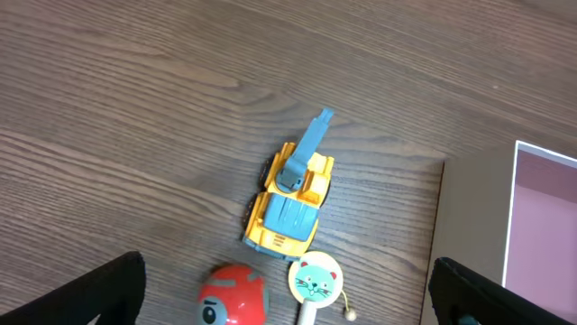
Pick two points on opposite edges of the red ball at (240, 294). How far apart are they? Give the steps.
Physical span ≈ 5.3 cm
Opposite edges: (199, 294), (267, 294)
Span in pixels = 267 - 199 = 68 px
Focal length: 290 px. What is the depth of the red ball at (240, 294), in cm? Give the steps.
Depth = focal length · physical span / span in pixels = 290 · 5.3 / 68 = 22.6 cm
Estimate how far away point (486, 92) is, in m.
0.364
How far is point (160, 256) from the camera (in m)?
0.268
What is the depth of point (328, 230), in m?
0.298
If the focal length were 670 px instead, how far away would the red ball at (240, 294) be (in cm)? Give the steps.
Depth = focal length · physical span / span in pixels = 670 · 5.3 / 68 = 52.2 cm
